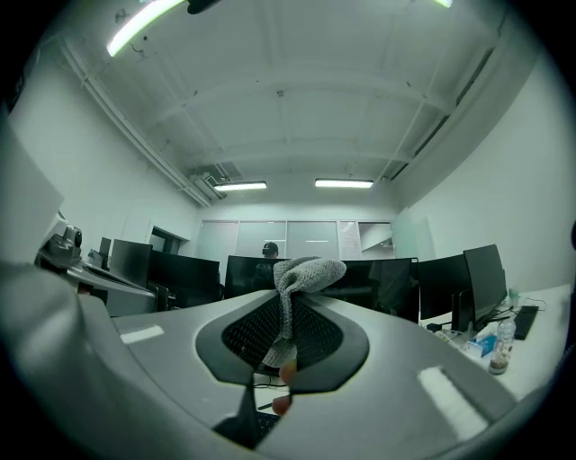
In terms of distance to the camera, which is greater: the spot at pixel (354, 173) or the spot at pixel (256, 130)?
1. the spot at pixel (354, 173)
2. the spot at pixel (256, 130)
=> 1
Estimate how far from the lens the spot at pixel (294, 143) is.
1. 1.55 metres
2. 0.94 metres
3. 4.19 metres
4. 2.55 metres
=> 4
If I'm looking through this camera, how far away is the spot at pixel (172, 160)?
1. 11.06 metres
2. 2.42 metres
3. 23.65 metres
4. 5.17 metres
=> 2
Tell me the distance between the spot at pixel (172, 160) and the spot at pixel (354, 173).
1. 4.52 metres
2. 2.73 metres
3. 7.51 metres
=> 1
